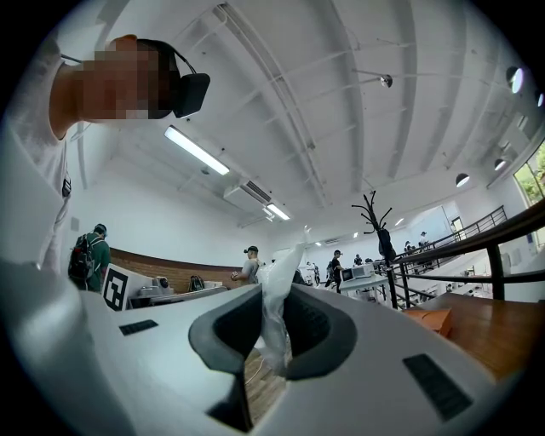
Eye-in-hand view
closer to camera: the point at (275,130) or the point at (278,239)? The point at (275,130), I think.
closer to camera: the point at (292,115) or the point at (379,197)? The point at (292,115), I think.
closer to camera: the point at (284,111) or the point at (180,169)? The point at (284,111), I think.
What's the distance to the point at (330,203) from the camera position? Depth: 5.18 metres.
